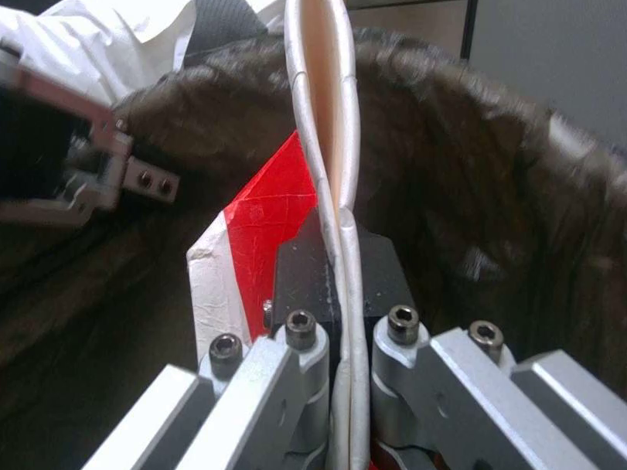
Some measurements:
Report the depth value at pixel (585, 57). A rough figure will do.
69 cm
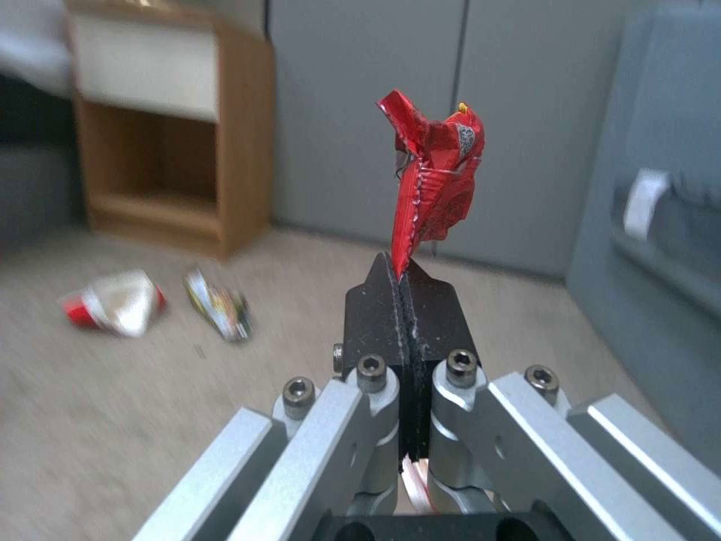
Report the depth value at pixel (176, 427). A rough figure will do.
49 cm
